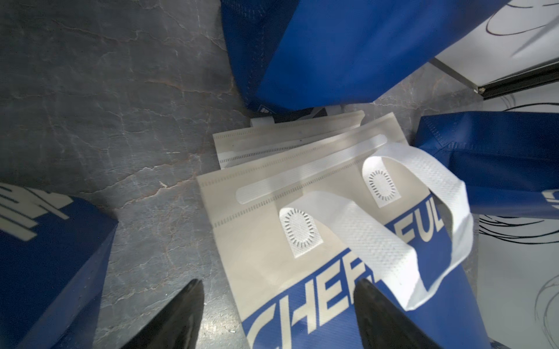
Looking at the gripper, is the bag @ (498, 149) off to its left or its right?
right

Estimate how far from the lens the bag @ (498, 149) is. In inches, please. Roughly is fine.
10 in

